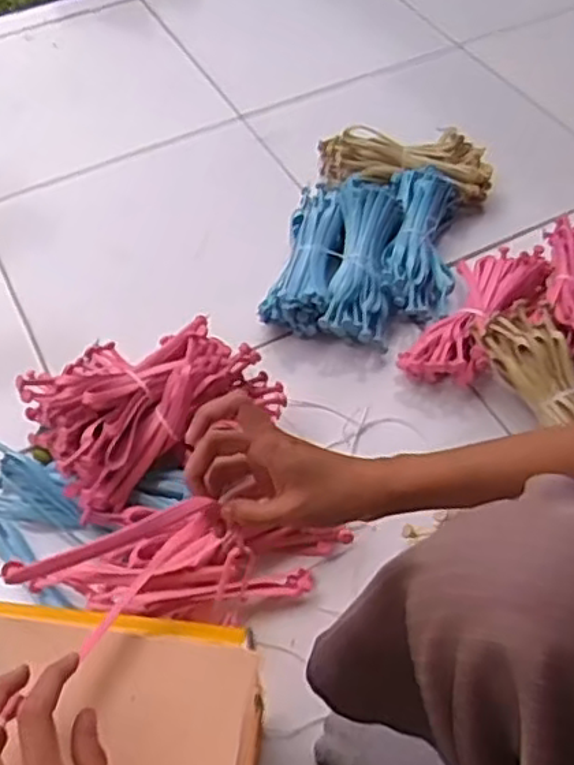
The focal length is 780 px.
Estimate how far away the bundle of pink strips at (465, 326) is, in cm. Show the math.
Edges: (520, 252), (428, 383)
Physical size: about 18.0 cm
Apparent size = sqrt((520 - 428)^2 + (383 - 252)^2) = 160 px
Depth = focal length * physical size / apparent size = 780 * 18.0 / 160 = 87.8 cm
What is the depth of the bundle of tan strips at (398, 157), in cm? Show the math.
Edges: (318, 145), (492, 174)
Physical size: about 23.3 cm
Apparent size = sqrt((492 - 318)^2 + (174 - 145)^2) = 176 px
Depth = focal length * physical size / apparent size = 780 * 23.3 / 176 = 103.3 cm
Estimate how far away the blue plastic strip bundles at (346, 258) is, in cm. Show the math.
Edges: (259, 304), (450, 303)
Physical size: about 22.9 cm
Apparent size = sqrt((450 - 259)^2 + (304 - 303)^2) = 191 px
Depth = focal length * physical size / apparent size = 780 * 22.9 / 191 = 93.5 cm
